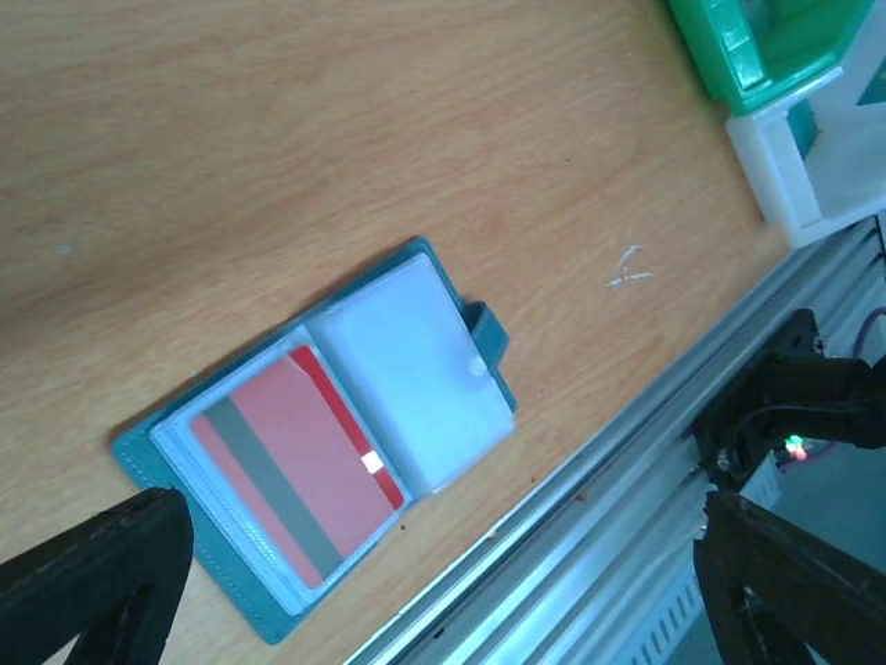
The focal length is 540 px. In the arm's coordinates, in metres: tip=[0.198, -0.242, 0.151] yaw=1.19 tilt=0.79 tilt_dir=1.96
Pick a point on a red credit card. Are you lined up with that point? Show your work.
Red credit card: at (284, 437)
Spot straight below the gripper: (238, 435)
Error right in the picture ≈ 0.018 m
Error up in the picture ≈ -0.001 m
Picture right, in the arm's axes = (cos(yaw), sin(yaw)) = (cos(1.19), sin(1.19)) = (0.372, 0.928)
Picture up, in the arm's axes = (-sin(yaw), cos(yaw)) = (-0.928, 0.372)
Move = error right × picture right + error up × picture up = 0.018 × (0.372, 0.928) + (-0.001) × (-0.928, 0.372) = (0.008, 0.016) m
Goal = tip + move = (0.198, -0.242) + (0.008, 0.016) = (0.206, -0.226) m
Distance to move = √(0.008² + 0.016²) = 0.018 m
Lined up (within 0.02 m)? 0.018 < 0.02, so yes
